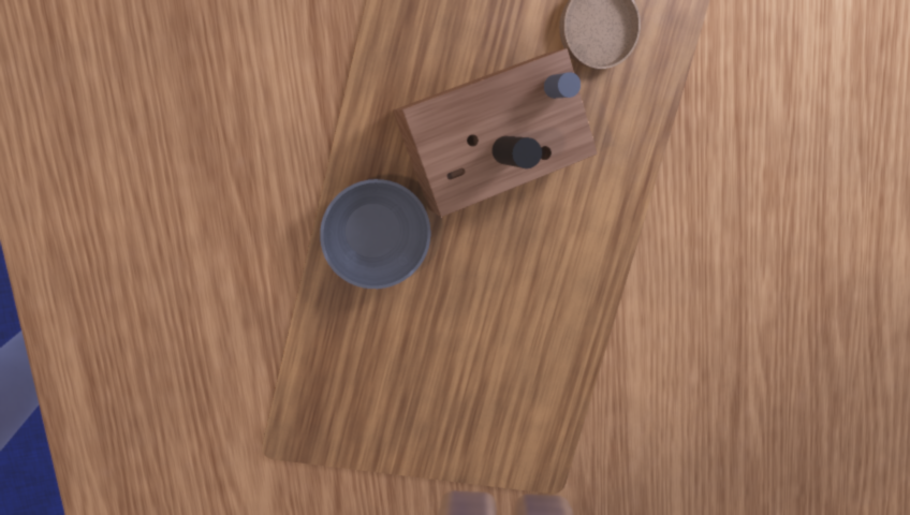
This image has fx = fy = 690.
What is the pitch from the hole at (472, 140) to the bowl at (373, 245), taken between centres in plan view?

10 centimeters

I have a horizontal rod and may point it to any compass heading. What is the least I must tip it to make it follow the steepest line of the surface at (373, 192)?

46°

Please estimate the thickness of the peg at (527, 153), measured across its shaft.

2 centimeters

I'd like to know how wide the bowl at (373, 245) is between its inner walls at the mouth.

8 centimeters

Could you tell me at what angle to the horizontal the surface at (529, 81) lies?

0°

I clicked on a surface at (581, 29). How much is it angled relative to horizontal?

0°

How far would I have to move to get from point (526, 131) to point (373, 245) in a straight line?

14 centimeters

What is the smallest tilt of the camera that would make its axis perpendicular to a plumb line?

72°

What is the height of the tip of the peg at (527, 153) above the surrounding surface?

5 centimeters

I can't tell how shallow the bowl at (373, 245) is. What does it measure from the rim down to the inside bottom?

2 centimeters

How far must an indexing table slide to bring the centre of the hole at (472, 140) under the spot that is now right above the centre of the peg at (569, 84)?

7 centimeters

